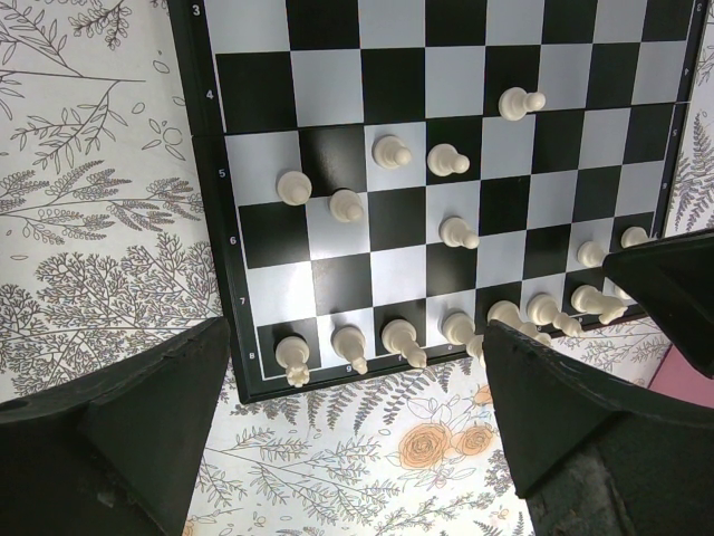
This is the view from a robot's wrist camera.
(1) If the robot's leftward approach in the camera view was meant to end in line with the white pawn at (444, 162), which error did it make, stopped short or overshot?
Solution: Overshot
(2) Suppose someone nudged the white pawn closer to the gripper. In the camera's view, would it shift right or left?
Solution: Left
